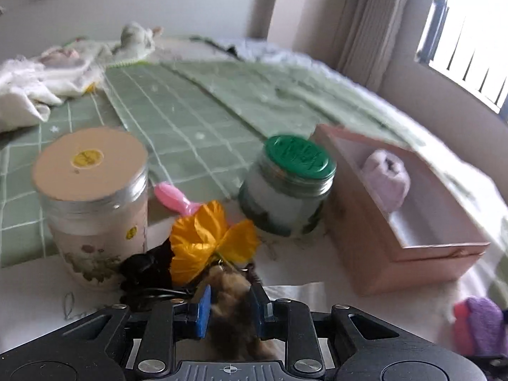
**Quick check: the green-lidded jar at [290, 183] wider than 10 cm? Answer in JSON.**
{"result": false}

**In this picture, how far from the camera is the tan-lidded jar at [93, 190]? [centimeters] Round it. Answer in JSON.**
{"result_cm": 13}

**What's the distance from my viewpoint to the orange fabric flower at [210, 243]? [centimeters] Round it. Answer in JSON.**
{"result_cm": 19}

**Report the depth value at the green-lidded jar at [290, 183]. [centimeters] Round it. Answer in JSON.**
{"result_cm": 21}

